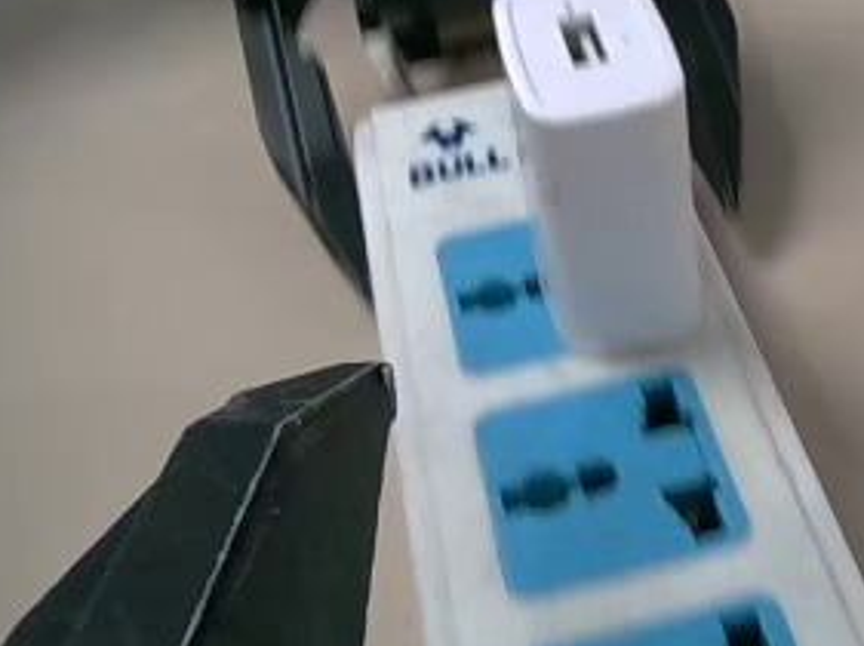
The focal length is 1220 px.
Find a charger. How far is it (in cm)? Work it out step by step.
Pixel: (598, 161)
Opposite edges: (526, 175), (690, 144)
Span in pixels = √((690 − 526)² + (175 − 144)²) = 167 px
True span ≈ 2.2 cm
Depth = focal length × true span ÷ span in pixels = 1220 × 2.2 ÷ 167 = 16.1 cm
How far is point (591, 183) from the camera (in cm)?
16.1
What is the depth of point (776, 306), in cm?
22.5
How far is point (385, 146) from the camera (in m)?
0.214
